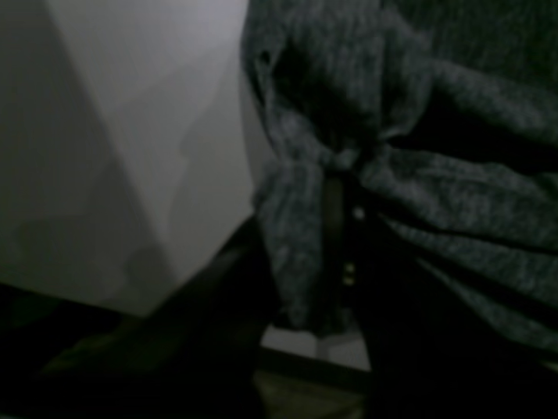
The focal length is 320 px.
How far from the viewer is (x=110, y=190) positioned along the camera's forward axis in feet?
0.514

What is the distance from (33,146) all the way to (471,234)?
0.202 m

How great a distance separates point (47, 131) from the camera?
0.526 feet

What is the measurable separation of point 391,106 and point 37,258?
179mm

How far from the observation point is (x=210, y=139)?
147mm

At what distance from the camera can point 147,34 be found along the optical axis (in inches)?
5.83

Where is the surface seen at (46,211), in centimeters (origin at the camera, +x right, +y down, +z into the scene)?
(-11.0, 0.1, 16.3)

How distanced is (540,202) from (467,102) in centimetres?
5.0

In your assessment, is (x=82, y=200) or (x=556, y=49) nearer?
(x=556, y=49)

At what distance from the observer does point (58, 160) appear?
0.526 ft

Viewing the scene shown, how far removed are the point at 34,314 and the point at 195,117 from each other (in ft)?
0.415

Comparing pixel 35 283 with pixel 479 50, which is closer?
pixel 479 50

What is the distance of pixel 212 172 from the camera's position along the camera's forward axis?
0.147 m

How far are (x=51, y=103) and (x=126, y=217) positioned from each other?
0.063 m

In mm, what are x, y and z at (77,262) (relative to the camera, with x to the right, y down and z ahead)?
(-96, 26, 163)

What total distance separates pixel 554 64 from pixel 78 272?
23.3cm

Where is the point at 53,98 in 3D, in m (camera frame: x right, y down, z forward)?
(-0.104, -0.051, 0.158)

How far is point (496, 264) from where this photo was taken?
121 millimetres

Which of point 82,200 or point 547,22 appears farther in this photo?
point 82,200

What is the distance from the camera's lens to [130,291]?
15.9cm

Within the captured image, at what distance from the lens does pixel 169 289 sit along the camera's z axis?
0.155 m
